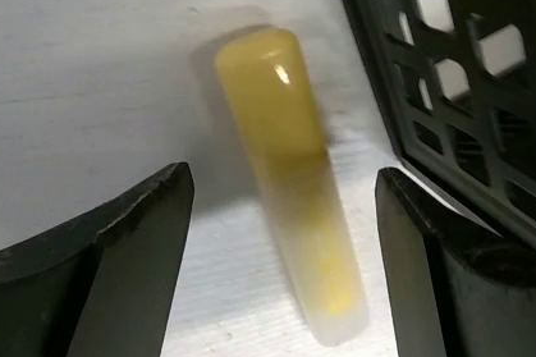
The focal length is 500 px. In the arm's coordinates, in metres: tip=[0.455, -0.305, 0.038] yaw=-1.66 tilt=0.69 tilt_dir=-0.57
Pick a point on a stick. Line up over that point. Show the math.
Stick: pixel (274, 115)
Going straight down, the gripper lands at: (281, 176)
Gap right in the picture ≈ -0.003 m
Gap up in the picture ≈ 0.021 m
Picture right, in the arm's axes = (cos(yaw), sin(yaw)) = (cos(-1.66), sin(-1.66)) = (-0.089, -0.996)
Picture up, in the arm's axes = (-sin(yaw), cos(yaw)) = (0.996, -0.089)
Move = gap right × picture right + gap up × picture up = -0.003 × (-0.089, -0.996) + 0.021 × (0.996, -0.089) = (0.021, 0.001) m
New position = tip + move = (0.455, -0.305) + (0.021, 0.001) = (0.476, -0.304) m
Length of the move = √(0.021² + 0.001²) = 0.021 m
Lined up before moving (within 0.02 m)? 0.021 ≥ 0.02, so no
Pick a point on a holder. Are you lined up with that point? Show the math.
Holder: pixel (463, 26)
Going straight down, the gripper lands at: (281, 176)
Gap right in the picture ≈ 0.024 m
Gap up in the picture ≈ 0.048 m
Picture right, in the arm's axes = (cos(yaw), sin(yaw)) = (cos(-1.66), sin(-1.66)) = (-0.089, -0.996)
Picture up, in the arm's axes = (-sin(yaw), cos(yaw)) = (0.996, -0.089)
Move = gap right × picture right + gap up × picture up = 0.024 × (-0.089, -0.996) + 0.048 × (0.996, -0.089) = (0.046, -0.028) m
New position = tip + move = (0.455, -0.305) + (0.046, -0.028) = (0.501, -0.333) m
Length of the move = √(0.046² + (-0.028)²) = 0.054 m
Lined up (within 0.02 m)? 0.054 ≥ 0.02, so no
